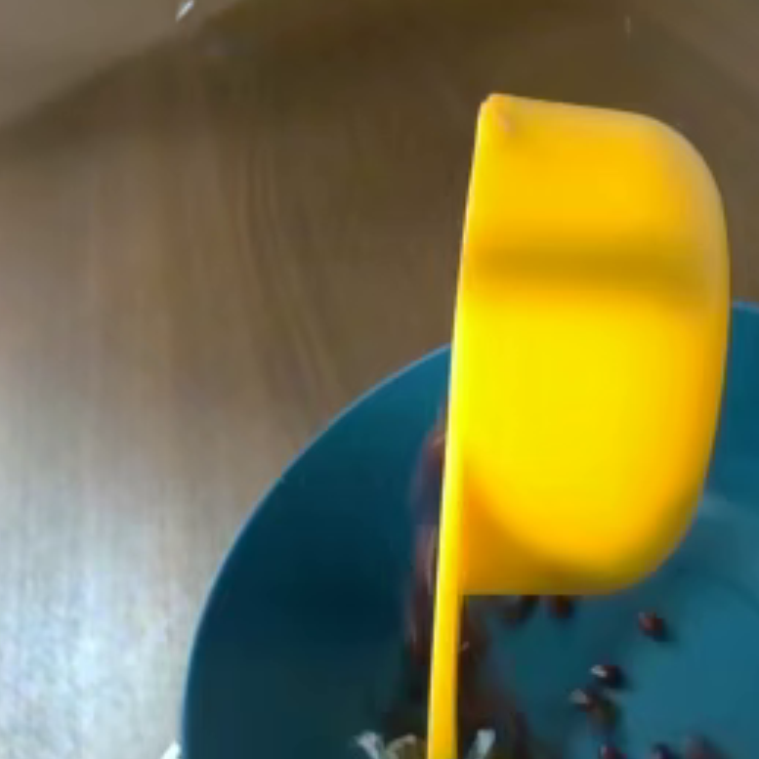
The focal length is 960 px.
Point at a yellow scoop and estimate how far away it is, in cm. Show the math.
Pixel: (590, 356)
Edge pixels: (448, 438), (708, 459)
Apparent size = √((708 - 448)² + (459 - 438)²) = 261 px
Real size ≈ 2.9 cm
Distance = focal length × real size / apparent size = 960 × 2.9 / 261 = 10.7 cm
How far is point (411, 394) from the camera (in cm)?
25.7
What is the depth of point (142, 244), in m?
0.598
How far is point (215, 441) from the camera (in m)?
0.437
